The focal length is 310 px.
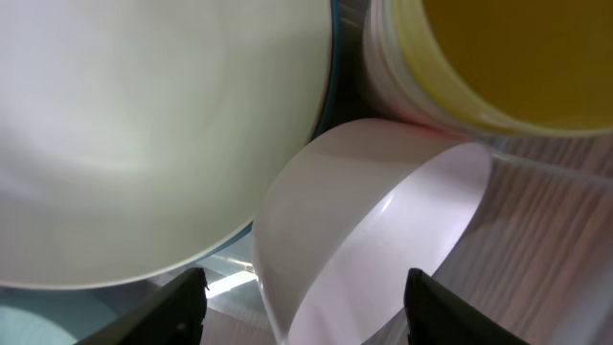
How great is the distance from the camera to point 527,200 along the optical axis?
207mm

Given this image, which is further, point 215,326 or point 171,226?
point 215,326

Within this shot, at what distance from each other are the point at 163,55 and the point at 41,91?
0.066 meters

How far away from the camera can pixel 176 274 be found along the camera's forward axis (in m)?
0.201

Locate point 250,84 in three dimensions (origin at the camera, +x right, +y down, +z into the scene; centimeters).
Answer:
(-2.9, -4.6, 16.2)

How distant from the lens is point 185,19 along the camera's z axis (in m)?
0.160

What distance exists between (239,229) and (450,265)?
152mm

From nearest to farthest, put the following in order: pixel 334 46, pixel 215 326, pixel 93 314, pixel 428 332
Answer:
pixel 428 332 → pixel 334 46 → pixel 93 314 → pixel 215 326

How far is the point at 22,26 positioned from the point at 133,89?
2.32 inches

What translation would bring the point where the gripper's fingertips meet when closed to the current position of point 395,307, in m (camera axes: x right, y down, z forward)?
(0.050, 0.041, 0.078)

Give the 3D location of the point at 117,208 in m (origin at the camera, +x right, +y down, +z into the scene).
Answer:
(-0.099, 0.019, 0.162)

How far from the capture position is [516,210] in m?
0.208

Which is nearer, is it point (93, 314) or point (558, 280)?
point (93, 314)

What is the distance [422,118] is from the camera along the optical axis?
11.0cm

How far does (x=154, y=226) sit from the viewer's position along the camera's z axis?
156 mm

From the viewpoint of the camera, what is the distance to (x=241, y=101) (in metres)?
0.165

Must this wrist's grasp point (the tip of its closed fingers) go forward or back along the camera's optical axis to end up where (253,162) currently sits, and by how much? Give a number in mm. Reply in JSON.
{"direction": "forward", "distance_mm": 63}

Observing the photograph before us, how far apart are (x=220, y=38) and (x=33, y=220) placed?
4.89 inches

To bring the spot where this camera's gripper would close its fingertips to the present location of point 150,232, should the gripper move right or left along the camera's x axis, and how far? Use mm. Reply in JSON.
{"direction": "left", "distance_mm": 76}

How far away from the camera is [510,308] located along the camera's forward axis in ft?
0.718

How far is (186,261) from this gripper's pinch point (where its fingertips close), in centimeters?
6.8

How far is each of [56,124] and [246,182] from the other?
0.107 metres

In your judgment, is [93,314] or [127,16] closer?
[127,16]

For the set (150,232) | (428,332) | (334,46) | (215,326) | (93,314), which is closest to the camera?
(428,332)

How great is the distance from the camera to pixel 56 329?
6.32 inches

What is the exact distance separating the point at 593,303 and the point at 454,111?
0.240 metres

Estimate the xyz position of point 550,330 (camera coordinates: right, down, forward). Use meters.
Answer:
(0.177, 0.114, 0.223)
